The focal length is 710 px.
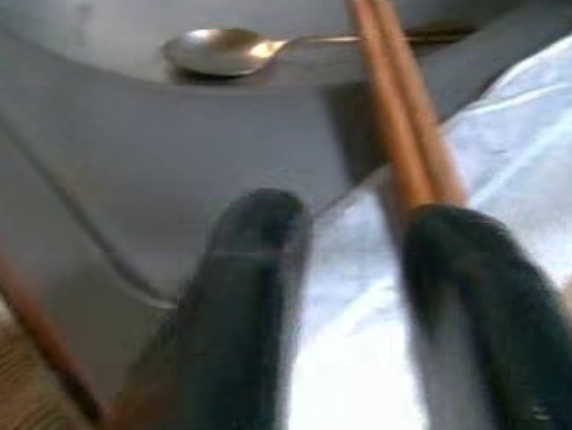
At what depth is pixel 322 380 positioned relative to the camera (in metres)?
0.141

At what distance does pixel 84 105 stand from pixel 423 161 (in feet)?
0.285

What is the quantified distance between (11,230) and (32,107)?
0.036 metres

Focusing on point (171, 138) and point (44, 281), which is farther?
point (171, 138)

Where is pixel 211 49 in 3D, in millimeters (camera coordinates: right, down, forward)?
(-46, -101, 422)

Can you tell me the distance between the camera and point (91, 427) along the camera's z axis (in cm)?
13.9

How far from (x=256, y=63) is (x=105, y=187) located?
10.53 inches

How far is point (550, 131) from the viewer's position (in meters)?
0.170

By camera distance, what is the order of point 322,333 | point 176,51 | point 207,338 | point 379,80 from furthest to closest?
point 176,51 → point 379,80 → point 322,333 → point 207,338

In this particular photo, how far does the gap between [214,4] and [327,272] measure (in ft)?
1.134

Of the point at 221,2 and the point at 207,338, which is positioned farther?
the point at 221,2

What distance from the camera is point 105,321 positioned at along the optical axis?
148 millimetres

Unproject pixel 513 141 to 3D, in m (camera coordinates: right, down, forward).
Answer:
(0.055, -0.018, 0.169)

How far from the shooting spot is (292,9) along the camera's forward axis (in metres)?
0.460

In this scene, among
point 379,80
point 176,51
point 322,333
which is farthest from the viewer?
point 176,51

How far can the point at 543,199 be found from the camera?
16.1 cm

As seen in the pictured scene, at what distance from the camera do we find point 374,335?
0.146 metres

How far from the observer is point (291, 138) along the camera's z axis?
17.4 cm

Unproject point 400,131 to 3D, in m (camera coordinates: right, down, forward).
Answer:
(0.026, -0.019, 0.158)

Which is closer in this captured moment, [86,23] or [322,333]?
[322,333]

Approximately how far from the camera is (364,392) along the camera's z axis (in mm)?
140

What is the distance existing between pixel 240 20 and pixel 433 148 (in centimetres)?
32.4
